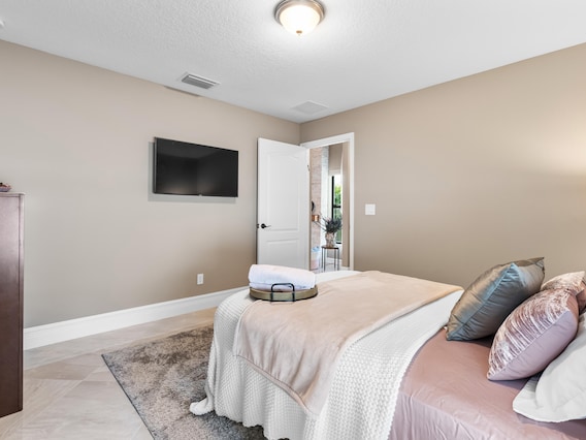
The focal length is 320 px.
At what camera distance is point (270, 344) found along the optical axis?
1368 millimetres

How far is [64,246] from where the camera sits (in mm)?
2770

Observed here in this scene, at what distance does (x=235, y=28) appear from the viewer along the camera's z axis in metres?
2.25

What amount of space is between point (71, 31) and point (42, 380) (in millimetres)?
2452

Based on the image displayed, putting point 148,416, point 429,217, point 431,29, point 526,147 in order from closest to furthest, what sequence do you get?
1. point 148,416
2. point 431,29
3. point 526,147
4. point 429,217

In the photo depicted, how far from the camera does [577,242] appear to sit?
2431mm

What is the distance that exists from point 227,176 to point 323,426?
10.0ft

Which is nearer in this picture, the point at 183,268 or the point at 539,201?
the point at 539,201

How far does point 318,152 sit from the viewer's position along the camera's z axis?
7041mm

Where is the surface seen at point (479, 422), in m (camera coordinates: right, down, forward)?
(0.50, 0.54, 0.84)

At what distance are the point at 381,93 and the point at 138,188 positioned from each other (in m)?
2.71

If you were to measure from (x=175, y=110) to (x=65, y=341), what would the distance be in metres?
2.42

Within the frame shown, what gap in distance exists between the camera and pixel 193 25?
222 cm

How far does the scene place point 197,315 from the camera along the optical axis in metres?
3.45

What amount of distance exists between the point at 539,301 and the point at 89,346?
309 centimetres

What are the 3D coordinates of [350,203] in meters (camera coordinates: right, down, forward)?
(0.72, -0.20, 3.95)

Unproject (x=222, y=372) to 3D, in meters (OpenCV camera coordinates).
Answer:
(-0.36, 0.78, 1.63)

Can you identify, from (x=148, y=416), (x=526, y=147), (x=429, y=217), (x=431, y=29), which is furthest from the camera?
(x=429, y=217)

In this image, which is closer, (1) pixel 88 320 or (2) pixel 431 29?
(2) pixel 431 29

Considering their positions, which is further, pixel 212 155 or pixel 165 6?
pixel 212 155

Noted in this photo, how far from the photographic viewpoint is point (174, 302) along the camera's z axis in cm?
343

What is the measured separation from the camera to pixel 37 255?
8.70 feet

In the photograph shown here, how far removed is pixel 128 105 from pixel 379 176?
8.96 feet
